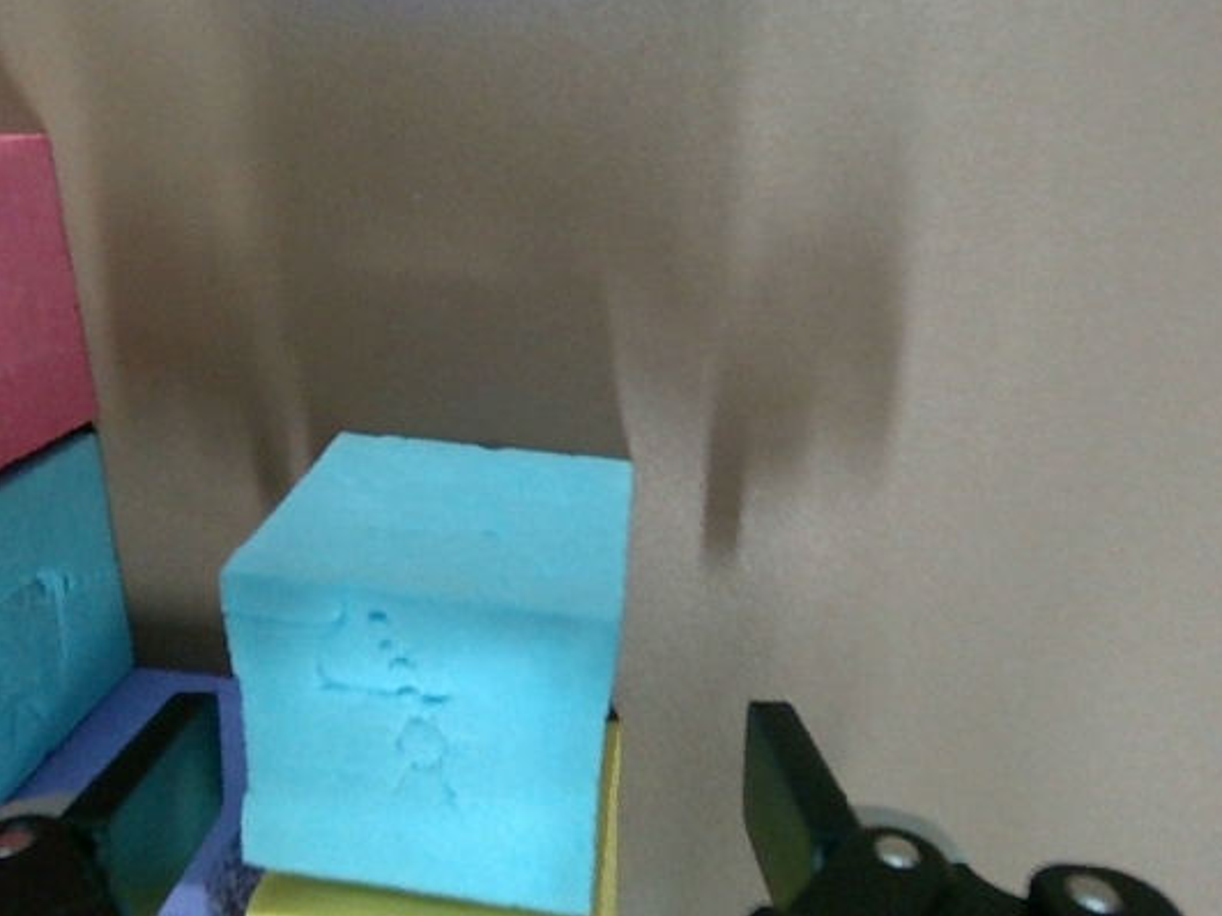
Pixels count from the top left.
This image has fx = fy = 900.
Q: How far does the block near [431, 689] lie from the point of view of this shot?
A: 13.3 cm
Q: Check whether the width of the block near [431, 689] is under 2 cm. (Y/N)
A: N
